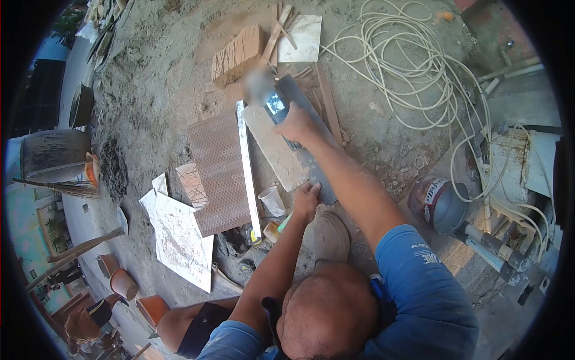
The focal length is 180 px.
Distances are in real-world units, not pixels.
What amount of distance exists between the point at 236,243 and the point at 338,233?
363 millimetres

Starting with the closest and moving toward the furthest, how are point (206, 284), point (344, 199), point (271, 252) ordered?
point (344, 199), point (271, 252), point (206, 284)

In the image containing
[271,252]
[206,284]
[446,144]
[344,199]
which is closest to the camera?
[344,199]

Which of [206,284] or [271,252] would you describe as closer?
[271,252]

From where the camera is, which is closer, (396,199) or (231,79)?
(396,199)

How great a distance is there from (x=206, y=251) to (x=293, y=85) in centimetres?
70.7

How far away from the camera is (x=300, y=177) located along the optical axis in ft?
1.753

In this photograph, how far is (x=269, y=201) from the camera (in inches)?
23.51

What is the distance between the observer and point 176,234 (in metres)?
0.729

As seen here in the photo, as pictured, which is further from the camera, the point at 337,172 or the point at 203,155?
the point at 203,155

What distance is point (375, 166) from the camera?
53.3 centimetres

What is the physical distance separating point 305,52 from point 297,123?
366 millimetres

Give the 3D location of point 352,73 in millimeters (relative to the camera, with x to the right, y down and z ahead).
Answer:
(224, -378, 520)

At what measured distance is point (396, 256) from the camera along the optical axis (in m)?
0.209

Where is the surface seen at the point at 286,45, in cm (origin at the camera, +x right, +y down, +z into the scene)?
(-0.2, -52.4, 55.5)

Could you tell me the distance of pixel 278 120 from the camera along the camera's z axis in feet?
1.485

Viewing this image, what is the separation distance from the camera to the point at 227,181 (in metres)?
0.612

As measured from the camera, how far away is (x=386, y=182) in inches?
21.74

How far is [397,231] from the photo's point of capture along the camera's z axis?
23.5 cm

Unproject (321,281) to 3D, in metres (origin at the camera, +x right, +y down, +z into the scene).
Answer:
(0.042, 0.120, 0.200)

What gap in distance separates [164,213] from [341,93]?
91.9cm

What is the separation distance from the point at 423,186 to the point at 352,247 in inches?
11.90

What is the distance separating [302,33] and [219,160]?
58.9cm
